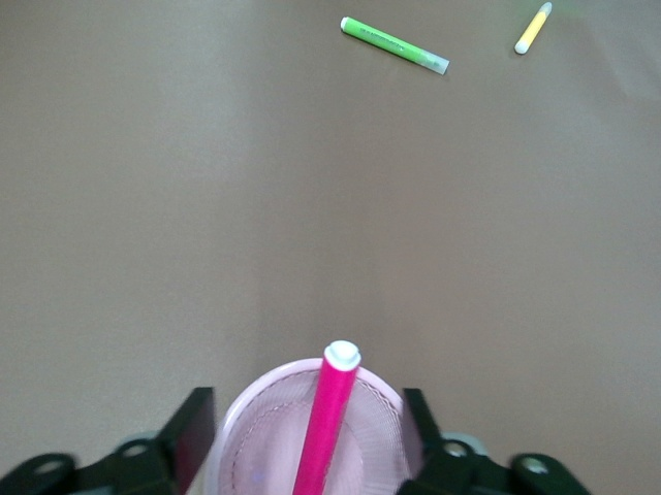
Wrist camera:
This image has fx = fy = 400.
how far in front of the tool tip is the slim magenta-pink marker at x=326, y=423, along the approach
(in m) Looks like 0.014m.
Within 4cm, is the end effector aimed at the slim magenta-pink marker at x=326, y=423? Yes
